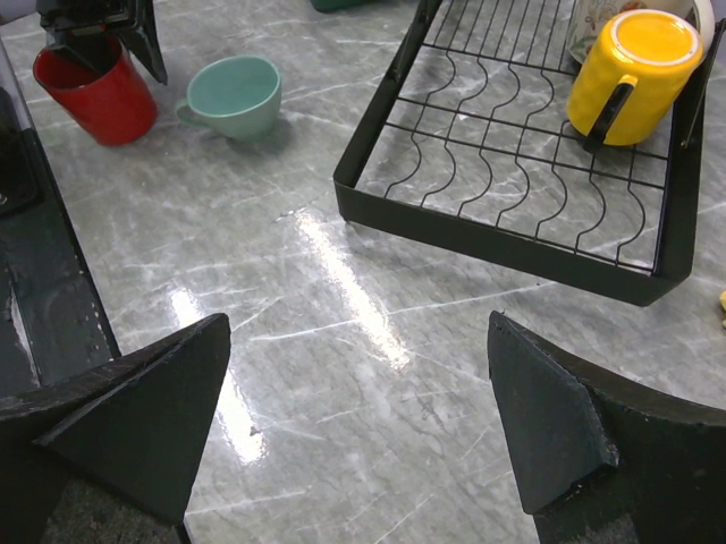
(1) Of the right or left border of the picture, which does the teal-glazed mug sit nearer to?
Solution: left
(2) Suppose a hand presses on the camera-view right side of the teal-glazed mug and shoves it sideways; will the teal-glazed mug go toward the gripper or away from the gripper?
Solution: away from the gripper
